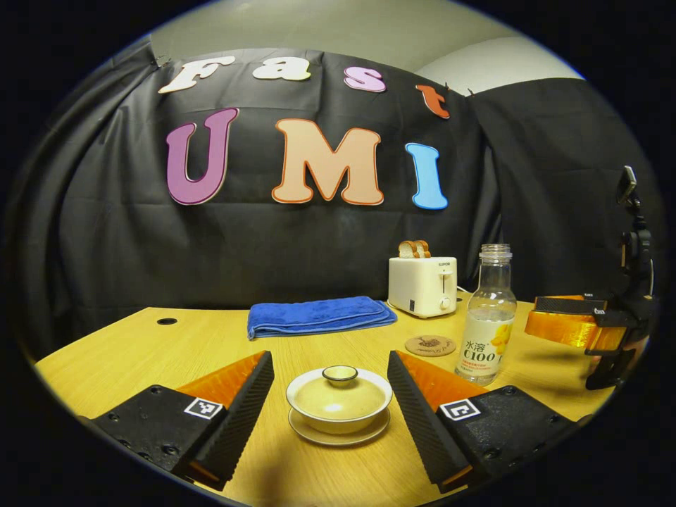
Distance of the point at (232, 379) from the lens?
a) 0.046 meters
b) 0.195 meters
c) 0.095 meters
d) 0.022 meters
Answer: c) 0.095 meters
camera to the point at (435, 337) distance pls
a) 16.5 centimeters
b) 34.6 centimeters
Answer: b) 34.6 centimeters
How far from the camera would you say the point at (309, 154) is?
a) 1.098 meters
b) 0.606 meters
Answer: b) 0.606 meters
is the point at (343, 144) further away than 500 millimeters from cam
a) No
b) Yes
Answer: b) Yes
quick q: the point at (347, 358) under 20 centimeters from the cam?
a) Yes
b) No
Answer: b) No
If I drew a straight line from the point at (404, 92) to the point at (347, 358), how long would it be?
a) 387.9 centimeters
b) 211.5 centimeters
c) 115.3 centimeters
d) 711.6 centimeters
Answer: c) 115.3 centimeters
